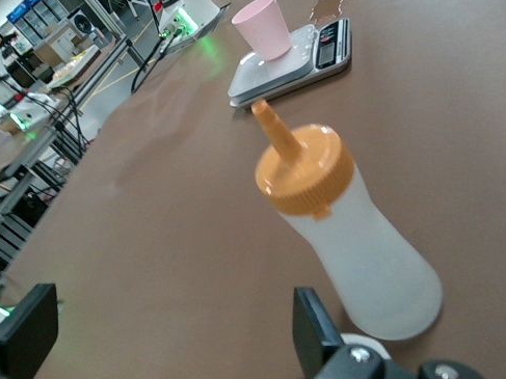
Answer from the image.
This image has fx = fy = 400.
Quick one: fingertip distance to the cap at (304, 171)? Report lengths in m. 0.090 m.
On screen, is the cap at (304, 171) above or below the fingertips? Above.
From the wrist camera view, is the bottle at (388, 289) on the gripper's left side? No.
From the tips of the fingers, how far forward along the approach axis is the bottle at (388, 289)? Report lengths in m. 0.086 m.
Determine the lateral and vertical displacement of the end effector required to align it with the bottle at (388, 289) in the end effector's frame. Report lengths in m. Right: 0.129 m, down: 0.041 m.
